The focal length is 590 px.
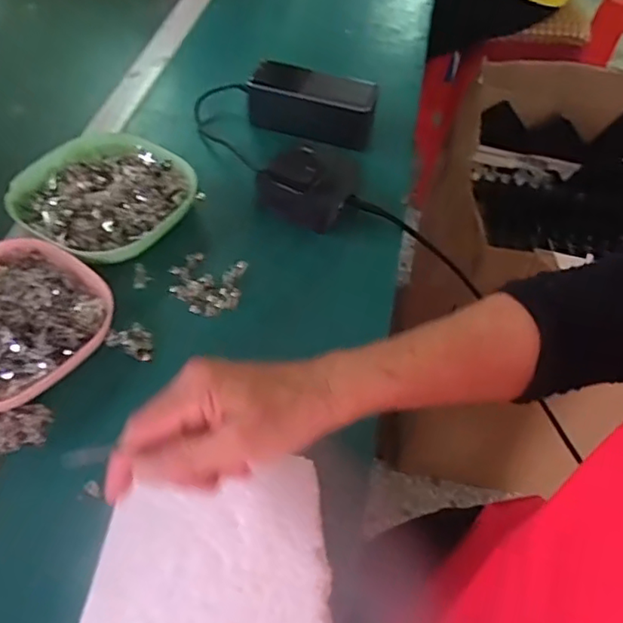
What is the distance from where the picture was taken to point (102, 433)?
1.363 ft

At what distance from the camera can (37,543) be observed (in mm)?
375

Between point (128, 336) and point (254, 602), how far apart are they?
21.6 centimetres

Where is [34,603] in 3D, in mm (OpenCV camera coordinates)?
(-169, 178, 359)

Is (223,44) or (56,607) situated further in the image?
(223,44)

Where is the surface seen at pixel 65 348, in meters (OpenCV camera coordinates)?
(-0.173, 0.026, 0.414)

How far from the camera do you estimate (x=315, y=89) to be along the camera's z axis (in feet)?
1.93

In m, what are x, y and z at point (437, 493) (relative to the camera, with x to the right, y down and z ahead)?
(0.245, 0.355, 1.145)

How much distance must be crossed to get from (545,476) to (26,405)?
1.04m

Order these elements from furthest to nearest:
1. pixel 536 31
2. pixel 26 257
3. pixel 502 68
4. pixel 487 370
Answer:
1. pixel 536 31
2. pixel 502 68
3. pixel 26 257
4. pixel 487 370

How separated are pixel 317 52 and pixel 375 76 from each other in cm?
10.3

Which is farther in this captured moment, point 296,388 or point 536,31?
point 536,31

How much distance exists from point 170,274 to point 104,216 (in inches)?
3.02

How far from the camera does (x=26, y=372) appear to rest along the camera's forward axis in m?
0.40

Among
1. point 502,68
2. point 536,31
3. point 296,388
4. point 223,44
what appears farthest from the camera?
point 536,31

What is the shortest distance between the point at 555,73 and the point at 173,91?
2.187ft

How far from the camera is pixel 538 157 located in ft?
3.66

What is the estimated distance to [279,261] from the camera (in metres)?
0.51

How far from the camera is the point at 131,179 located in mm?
519

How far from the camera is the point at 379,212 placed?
1.797 feet

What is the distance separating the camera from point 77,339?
0.42 metres

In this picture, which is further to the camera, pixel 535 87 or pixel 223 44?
pixel 535 87

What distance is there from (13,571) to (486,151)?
101.5cm
